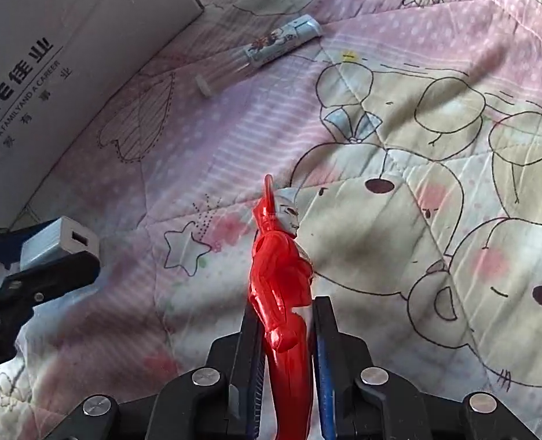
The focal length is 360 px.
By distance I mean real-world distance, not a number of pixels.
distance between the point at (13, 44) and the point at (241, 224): 18.6 centimeters.
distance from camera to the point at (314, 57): 19.0 centimeters.
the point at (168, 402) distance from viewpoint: 6.7 centimeters.
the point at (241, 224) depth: 16.6 centimeters.
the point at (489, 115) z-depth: 14.4 centimeters.
